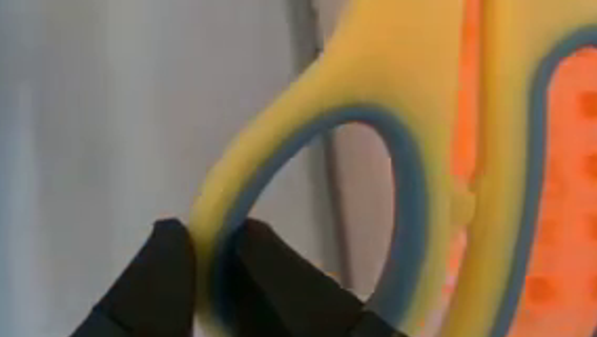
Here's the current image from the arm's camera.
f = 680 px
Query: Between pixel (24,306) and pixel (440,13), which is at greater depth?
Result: pixel (24,306)
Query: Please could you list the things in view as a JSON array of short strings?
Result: ["scissors with yellow and blue-grey handles", "dark gripper fingers", "orange object with darker spots", "pale grey surface"]
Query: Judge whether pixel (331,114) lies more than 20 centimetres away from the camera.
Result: no
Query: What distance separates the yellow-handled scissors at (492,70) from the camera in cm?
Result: 9.8 centimetres
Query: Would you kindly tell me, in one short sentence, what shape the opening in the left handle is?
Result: It is an elongated oval.
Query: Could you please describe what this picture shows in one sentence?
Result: A close-up, slightly blurry view shows the yellow and blue-grey handles of a pair of scissors, with dark gripper fingers at one handle loop, a bright orange object with a pattern of darker spots on the right, and a pale grey surface on the left.
